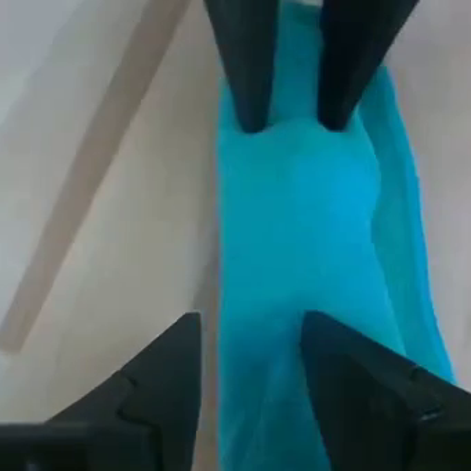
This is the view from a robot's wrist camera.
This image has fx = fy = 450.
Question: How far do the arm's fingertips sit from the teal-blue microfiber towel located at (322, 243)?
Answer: It measures 39 mm.

